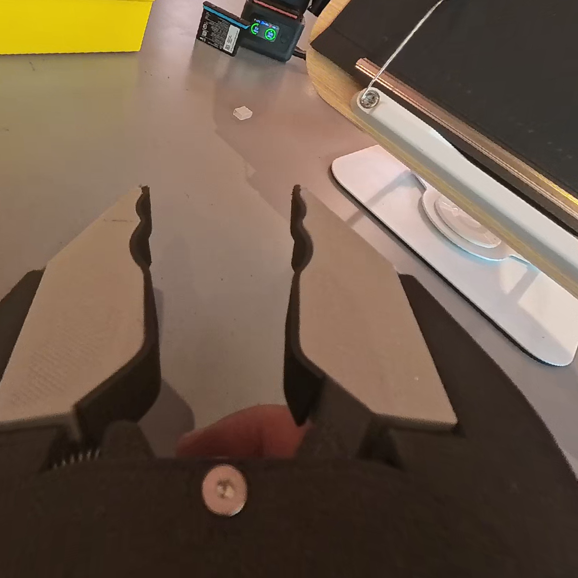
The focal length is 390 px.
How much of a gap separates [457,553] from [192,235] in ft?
0.678

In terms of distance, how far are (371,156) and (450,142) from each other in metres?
0.158

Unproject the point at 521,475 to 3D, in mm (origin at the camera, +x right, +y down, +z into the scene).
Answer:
(32, 25, 67)

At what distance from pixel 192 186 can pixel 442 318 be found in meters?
0.210

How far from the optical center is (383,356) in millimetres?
80

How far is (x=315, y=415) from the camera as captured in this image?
0.258 ft

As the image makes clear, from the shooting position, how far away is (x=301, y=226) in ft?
0.362

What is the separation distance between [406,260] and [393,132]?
0.110 m

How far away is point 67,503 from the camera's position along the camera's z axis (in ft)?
0.162

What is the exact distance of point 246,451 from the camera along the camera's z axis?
0.181 metres

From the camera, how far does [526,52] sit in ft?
0.735

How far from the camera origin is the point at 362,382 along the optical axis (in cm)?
7.5

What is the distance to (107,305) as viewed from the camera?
79 mm

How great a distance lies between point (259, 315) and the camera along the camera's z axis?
0.224m

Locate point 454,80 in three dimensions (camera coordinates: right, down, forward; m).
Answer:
(0.097, -0.127, 0.234)

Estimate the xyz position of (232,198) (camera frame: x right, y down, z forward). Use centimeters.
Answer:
(-4.2, -6.7, 26.8)
